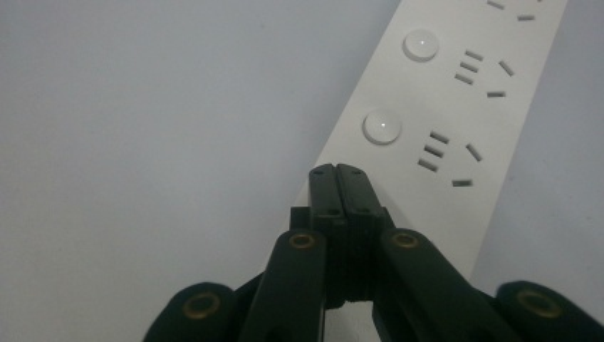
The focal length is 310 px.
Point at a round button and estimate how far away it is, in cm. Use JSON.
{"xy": [382, 127], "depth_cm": 11.9}
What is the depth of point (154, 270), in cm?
13.6
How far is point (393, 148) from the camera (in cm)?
11.8
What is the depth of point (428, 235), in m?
0.109
